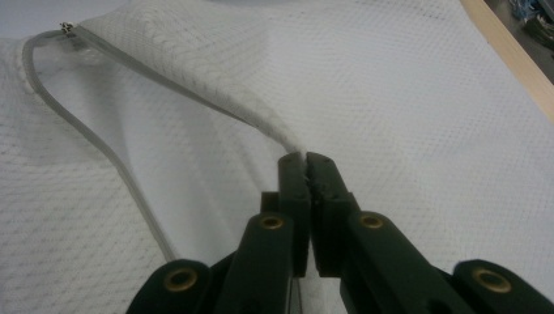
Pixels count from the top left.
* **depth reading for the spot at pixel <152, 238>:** 17.8 centimetres
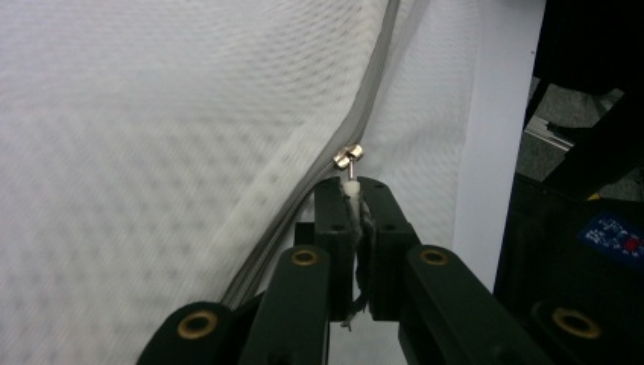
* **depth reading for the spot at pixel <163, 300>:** 11.8 centimetres
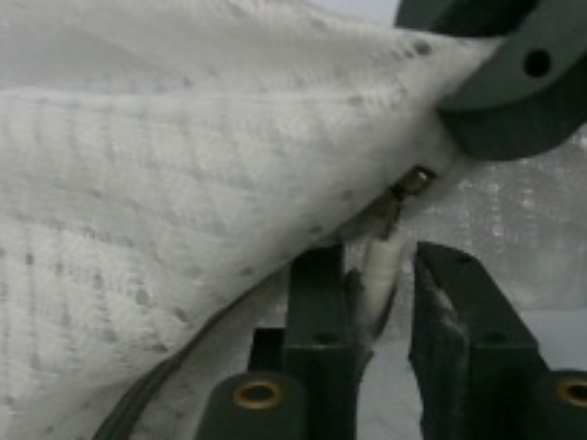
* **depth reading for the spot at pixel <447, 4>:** 8.6 centimetres
